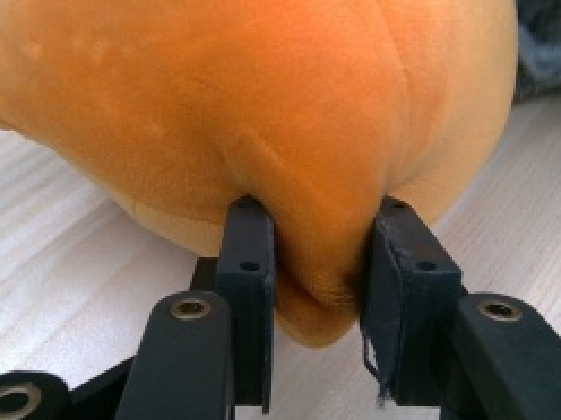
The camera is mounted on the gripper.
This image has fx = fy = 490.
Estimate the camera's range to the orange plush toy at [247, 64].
Looks like 8.9 centimeters.
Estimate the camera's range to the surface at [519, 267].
Looks like 15.4 centimeters.
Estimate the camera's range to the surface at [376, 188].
Looks like 8.9 centimeters.
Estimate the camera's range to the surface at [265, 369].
Looks like 7.7 centimeters.
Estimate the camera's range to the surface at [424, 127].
Looks like 9.1 centimeters.
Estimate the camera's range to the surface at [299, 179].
Looks like 8.4 centimeters.
